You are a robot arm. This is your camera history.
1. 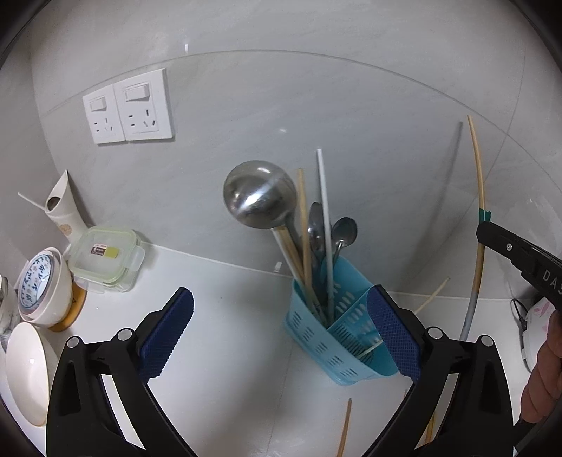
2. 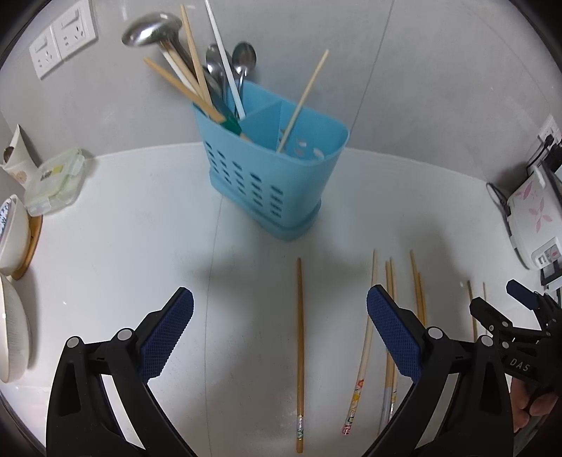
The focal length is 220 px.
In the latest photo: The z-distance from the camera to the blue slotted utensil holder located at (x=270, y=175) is 18 centimeters.
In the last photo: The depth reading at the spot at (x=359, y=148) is 35 centimeters.
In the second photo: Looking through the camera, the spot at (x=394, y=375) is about 19 centimeters away.
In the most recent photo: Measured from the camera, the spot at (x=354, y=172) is 33 centimeters away.
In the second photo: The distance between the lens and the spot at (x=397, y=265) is 26 centimeters.
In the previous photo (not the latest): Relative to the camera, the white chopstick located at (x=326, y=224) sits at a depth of 23 centimeters.
